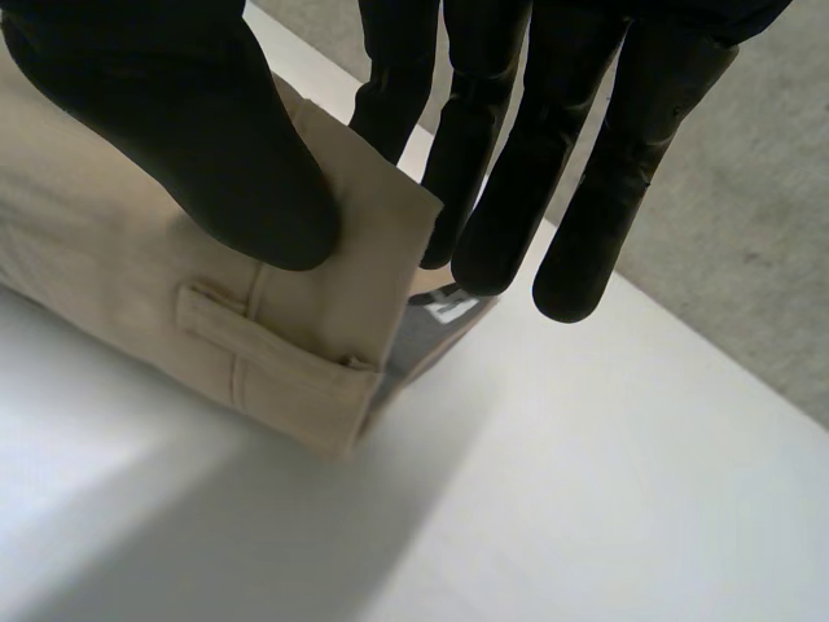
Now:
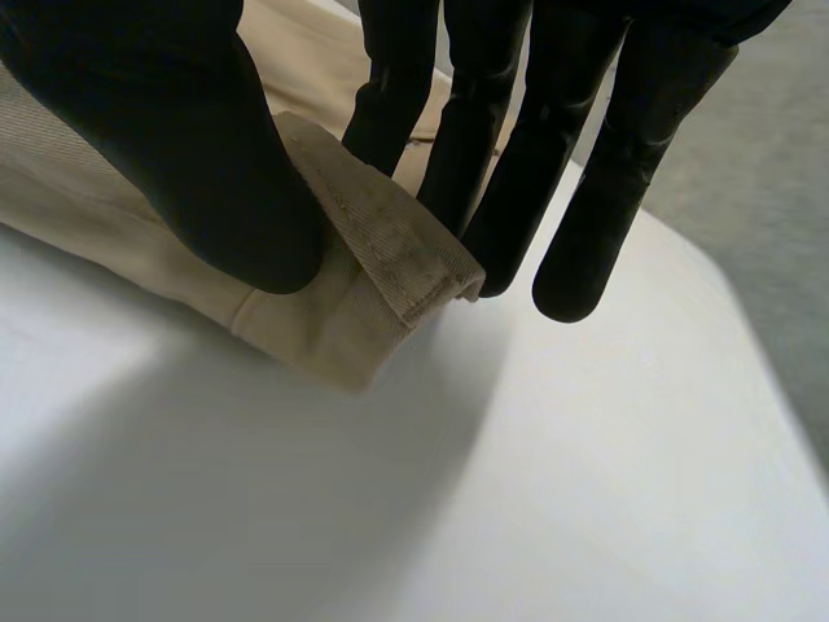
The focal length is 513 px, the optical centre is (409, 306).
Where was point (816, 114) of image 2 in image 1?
out of view
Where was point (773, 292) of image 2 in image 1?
out of view
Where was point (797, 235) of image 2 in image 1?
out of view
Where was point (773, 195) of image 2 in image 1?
out of view
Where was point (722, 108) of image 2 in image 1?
out of view
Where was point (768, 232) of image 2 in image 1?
out of view
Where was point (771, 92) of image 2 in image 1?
out of view
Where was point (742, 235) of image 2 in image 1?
out of view
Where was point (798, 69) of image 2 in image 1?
out of view
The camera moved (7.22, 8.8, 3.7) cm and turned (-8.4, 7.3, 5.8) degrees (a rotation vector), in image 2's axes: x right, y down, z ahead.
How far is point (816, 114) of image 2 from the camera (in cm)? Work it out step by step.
In image 1: out of view, so can't triangulate
Estimated depth ≈ 53.6 cm
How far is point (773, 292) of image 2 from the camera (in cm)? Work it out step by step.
In image 1: out of view, so can't triangulate
Estimated depth ≈ 63.1 cm
